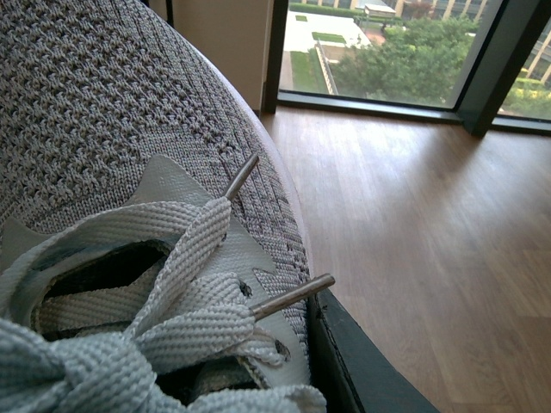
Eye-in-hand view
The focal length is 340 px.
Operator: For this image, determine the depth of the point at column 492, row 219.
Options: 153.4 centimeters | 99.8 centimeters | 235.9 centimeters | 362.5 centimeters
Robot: 99.8 centimeters
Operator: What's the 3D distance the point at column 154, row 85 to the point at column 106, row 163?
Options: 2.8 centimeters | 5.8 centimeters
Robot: 2.8 centimeters
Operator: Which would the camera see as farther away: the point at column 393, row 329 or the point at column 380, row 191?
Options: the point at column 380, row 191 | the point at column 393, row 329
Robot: the point at column 380, row 191
